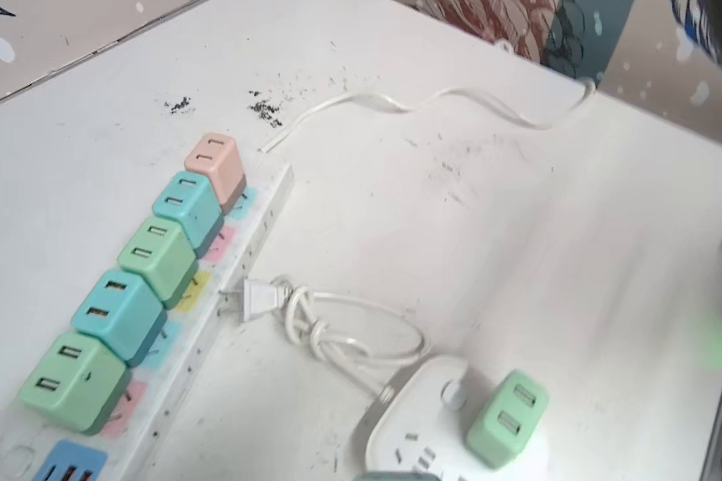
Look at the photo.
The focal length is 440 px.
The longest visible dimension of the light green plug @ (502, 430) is 5.1 centimetres.
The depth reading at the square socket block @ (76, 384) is 23.6 centimetres.
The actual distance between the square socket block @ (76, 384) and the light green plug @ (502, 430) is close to 22.9 centimetres.
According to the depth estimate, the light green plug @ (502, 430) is 23.4 centimetres from the camera.
